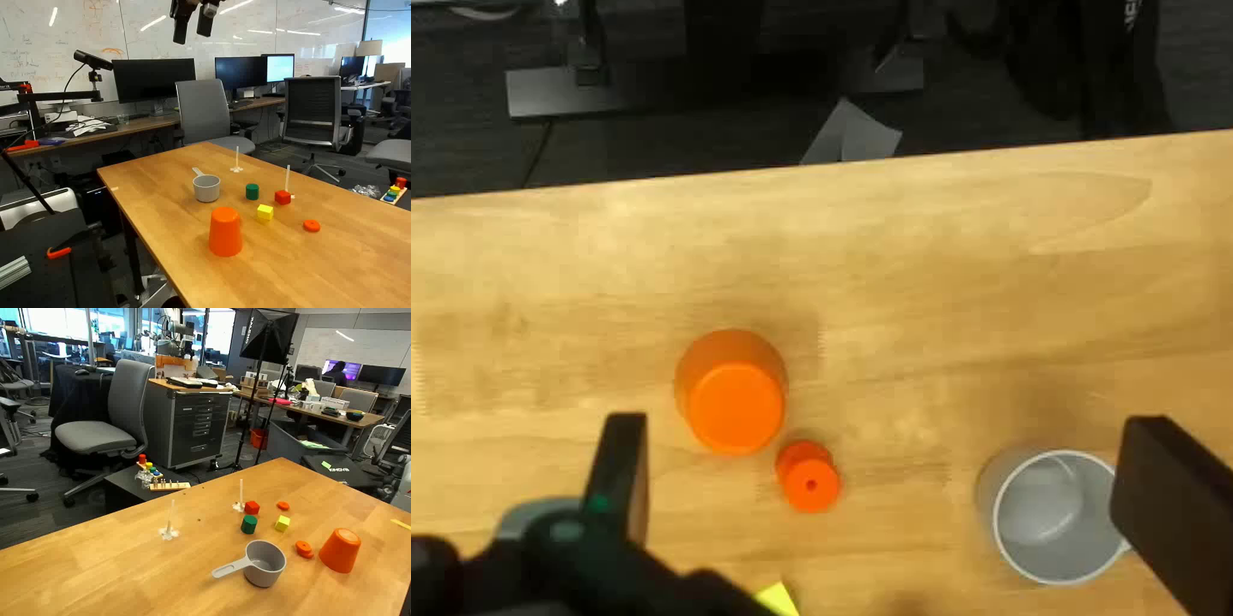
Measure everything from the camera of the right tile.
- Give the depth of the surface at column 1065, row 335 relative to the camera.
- Roughly 614 millimetres.
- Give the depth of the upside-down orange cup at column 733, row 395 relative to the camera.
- Roughly 508 millimetres.
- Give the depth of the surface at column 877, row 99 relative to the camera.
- Roughly 1375 millimetres.
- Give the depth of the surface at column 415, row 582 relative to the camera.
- Roughly 96 millimetres.
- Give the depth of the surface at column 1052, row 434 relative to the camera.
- Roughly 616 millimetres.
